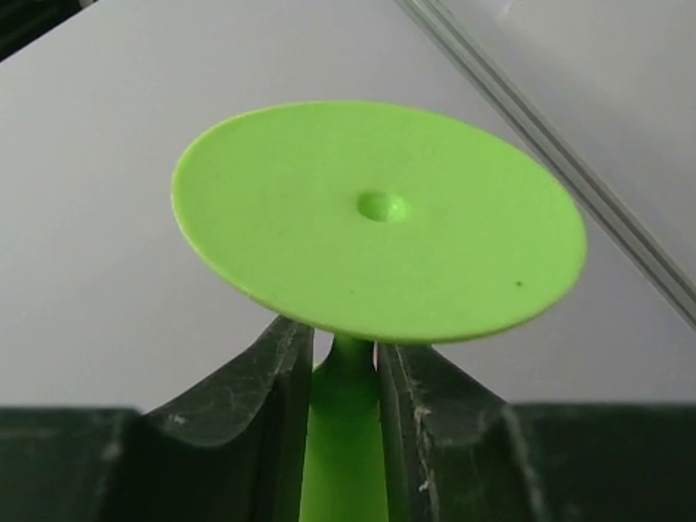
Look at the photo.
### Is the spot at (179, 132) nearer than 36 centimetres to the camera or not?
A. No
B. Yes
A.

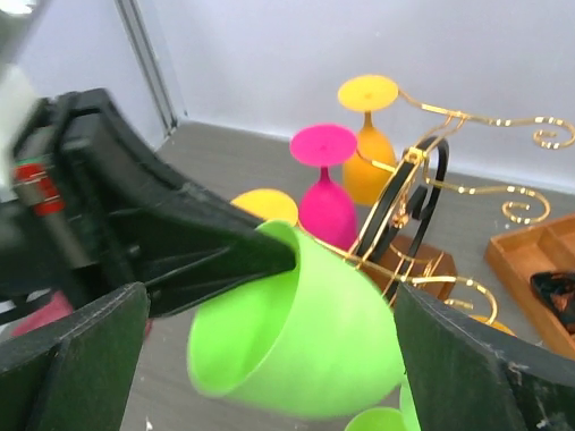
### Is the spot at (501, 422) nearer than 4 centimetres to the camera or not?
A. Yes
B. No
B.

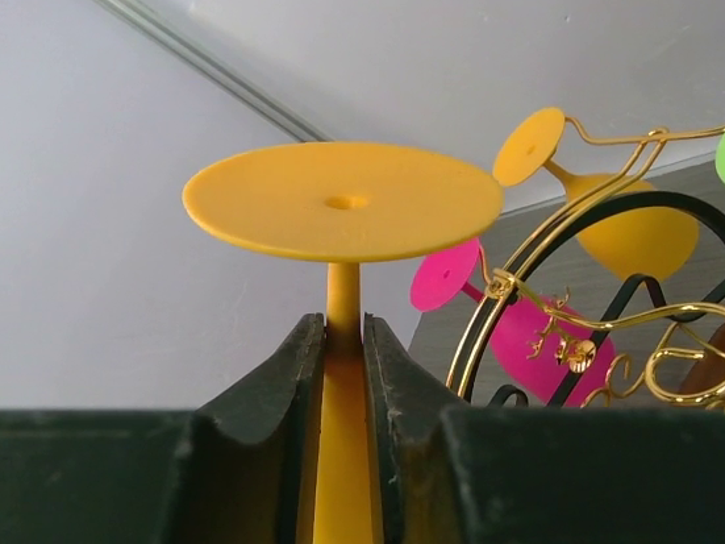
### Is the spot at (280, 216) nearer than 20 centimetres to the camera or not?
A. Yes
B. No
A.

